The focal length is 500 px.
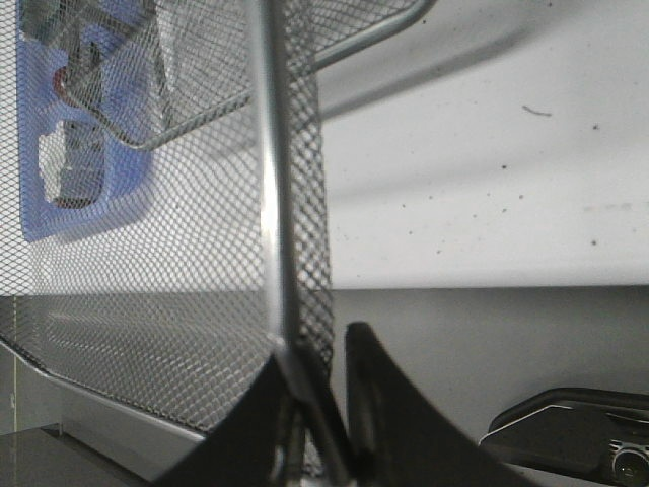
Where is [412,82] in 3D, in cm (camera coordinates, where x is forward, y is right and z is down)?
(21.1, 3.8, -6.3)

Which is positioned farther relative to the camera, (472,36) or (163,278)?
(163,278)

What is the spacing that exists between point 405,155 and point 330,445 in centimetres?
15.1

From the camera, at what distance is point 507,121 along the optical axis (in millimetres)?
182

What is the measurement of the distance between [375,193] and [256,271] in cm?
6.4

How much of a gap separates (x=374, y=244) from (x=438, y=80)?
0.243 ft

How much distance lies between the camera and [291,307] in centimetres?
7.1

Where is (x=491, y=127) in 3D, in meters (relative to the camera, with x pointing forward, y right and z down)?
(0.187, 0.063, -0.039)

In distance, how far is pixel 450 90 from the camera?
0.198 meters

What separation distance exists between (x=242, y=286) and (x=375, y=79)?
0.358 feet

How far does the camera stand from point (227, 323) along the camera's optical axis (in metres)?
0.201

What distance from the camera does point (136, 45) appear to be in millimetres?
246

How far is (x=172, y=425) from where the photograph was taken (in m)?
0.200

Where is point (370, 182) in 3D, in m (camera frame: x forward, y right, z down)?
(0.227, 0.022, -0.023)

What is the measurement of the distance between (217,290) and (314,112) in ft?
0.339

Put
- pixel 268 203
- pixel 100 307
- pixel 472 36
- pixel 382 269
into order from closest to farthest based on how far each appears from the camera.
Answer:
pixel 268 203 < pixel 472 36 < pixel 382 269 < pixel 100 307

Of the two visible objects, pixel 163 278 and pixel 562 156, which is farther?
pixel 163 278

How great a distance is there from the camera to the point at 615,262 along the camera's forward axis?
0.159 m

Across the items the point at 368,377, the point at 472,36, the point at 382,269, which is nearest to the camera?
the point at 368,377

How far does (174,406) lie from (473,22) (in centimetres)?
19.3

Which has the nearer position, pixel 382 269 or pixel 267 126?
pixel 267 126

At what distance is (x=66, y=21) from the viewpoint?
282 millimetres

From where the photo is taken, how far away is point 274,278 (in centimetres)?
6.2
